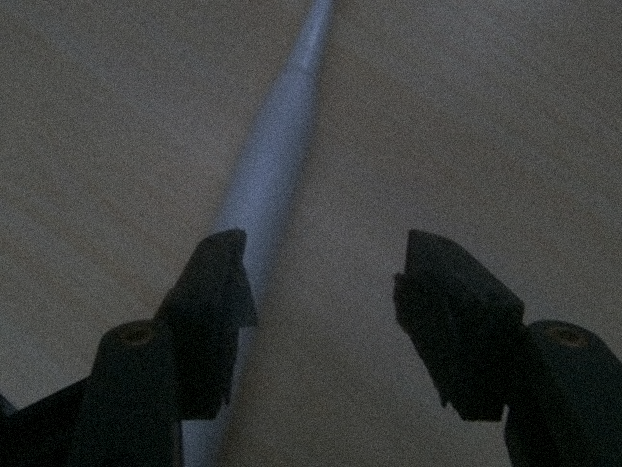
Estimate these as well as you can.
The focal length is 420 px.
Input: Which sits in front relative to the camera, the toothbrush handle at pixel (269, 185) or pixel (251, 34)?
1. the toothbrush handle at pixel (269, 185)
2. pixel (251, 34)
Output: 1.
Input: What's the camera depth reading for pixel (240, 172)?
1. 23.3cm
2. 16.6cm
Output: 2.
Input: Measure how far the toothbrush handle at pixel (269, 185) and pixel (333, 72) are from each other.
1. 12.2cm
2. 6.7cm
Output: 2.
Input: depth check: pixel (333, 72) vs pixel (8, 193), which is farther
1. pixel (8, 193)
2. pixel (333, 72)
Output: 2.
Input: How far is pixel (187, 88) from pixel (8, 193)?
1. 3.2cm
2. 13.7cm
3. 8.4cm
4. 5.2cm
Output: 3.
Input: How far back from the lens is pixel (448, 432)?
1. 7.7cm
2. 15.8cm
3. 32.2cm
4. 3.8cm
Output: 2.
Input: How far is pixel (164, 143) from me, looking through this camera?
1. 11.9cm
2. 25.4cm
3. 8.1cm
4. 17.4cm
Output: 4.
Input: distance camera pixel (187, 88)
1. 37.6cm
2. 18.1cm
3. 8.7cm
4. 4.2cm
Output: 2.
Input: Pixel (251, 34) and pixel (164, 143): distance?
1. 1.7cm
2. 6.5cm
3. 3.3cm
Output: 2.
